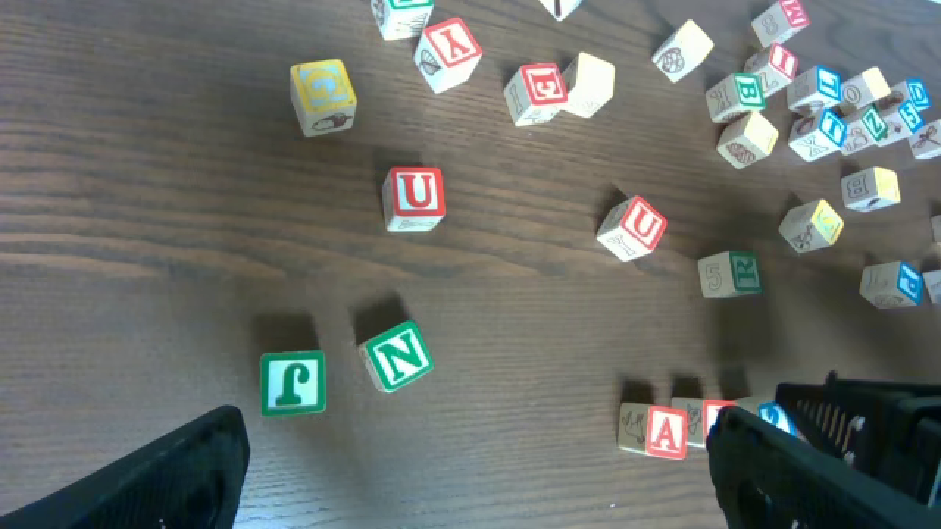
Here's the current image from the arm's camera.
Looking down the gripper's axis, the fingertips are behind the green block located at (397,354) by 0.135 m.
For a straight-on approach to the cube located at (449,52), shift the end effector 0.015 m left and 0.061 m up.
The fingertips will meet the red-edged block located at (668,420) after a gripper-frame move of 0.123 m right, 0.148 m down and 0.156 m forward.
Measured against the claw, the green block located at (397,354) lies left.
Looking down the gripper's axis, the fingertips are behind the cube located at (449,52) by 0.262 m.
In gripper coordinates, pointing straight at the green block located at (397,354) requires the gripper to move down.
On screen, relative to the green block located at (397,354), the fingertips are lower.
